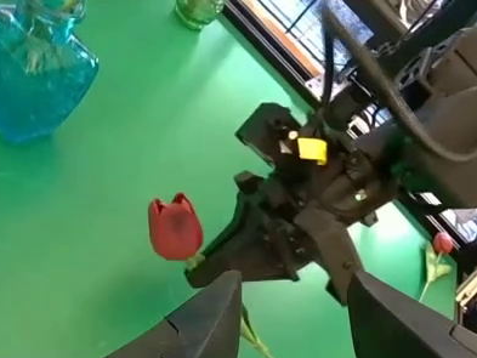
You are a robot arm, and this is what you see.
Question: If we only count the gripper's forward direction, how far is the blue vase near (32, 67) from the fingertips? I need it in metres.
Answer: 0.204 m

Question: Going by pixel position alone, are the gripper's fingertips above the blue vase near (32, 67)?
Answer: no

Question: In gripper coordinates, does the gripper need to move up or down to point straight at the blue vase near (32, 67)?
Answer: up

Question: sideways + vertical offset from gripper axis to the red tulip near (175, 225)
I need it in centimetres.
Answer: 6.1 cm left, 4.0 cm down

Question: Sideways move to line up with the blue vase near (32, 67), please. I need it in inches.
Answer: 6.5 in left

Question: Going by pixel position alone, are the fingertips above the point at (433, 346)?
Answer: yes

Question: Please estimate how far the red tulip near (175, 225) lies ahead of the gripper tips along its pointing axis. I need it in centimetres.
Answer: 16.1 cm

